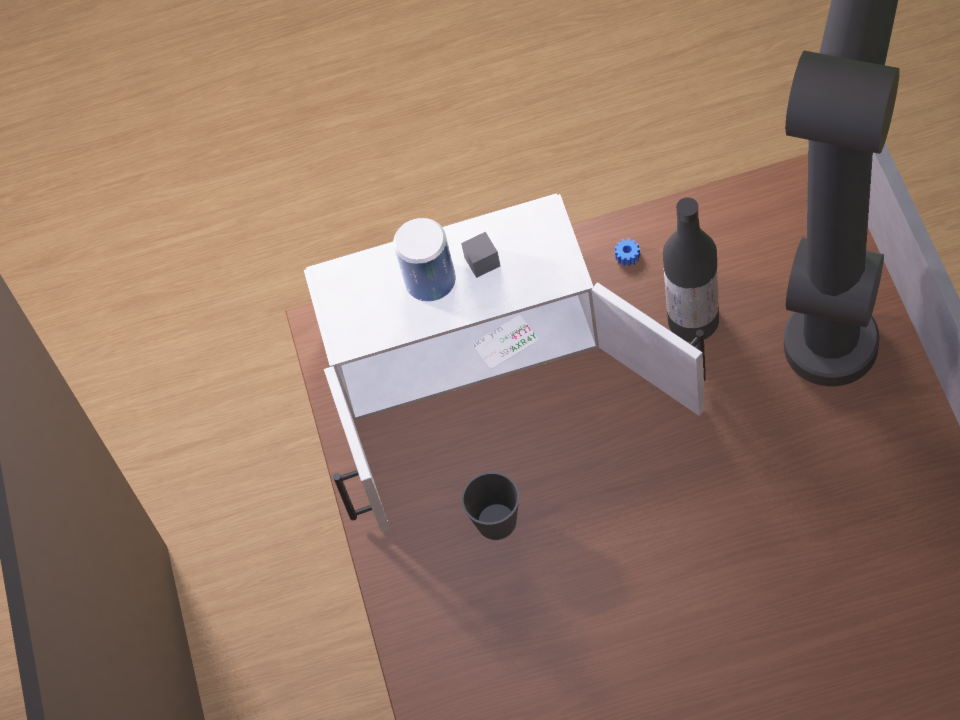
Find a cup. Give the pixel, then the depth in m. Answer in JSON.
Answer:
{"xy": [492, 504], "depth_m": 2.876}

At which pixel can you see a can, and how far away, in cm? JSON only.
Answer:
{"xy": [424, 259], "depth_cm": 276.8}

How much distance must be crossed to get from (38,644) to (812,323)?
3.791 ft

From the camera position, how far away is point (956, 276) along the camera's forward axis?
3.720 meters

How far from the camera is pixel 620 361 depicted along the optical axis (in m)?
2.966

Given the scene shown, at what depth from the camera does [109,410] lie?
3795 mm

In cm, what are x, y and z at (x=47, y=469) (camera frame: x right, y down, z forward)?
(-58.9, 14.9, 275.0)

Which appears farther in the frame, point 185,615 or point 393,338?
point 185,615

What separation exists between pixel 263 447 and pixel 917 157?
1358 mm

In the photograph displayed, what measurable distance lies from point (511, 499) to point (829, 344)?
501 mm

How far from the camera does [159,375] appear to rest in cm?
382.0

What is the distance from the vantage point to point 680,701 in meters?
2.704

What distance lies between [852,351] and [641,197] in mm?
1062

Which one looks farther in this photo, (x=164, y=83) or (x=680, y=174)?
(x=164, y=83)

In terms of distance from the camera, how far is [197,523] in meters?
3.655

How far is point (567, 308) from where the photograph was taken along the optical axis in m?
3.018

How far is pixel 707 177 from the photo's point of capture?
3893 millimetres

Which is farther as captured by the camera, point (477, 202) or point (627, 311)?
point (477, 202)

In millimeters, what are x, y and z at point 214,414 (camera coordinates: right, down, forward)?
(-495, 102, 3763)
